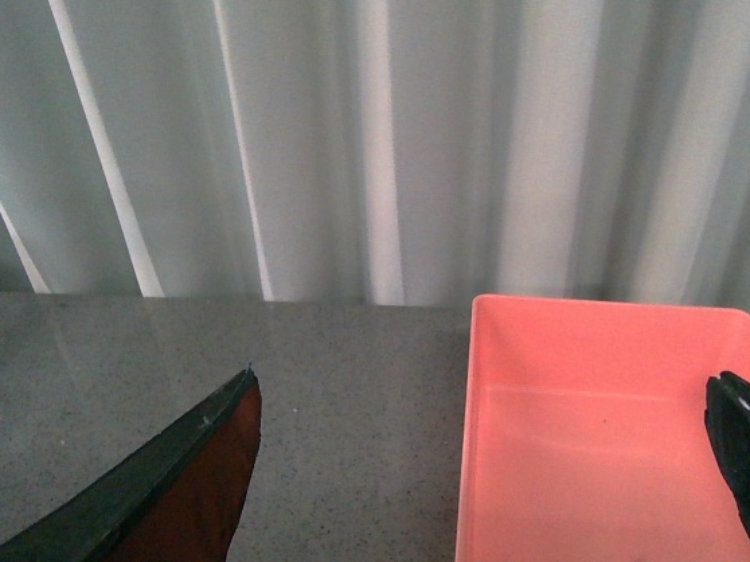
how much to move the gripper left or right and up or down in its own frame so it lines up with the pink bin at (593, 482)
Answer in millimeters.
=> Right 125 millimeters; down 303 millimeters.
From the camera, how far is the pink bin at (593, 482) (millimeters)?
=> 437 millimeters.
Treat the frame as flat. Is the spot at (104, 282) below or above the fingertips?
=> Above.
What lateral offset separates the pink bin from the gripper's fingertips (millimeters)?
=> Right 125 millimeters.
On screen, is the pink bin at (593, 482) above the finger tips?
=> No.
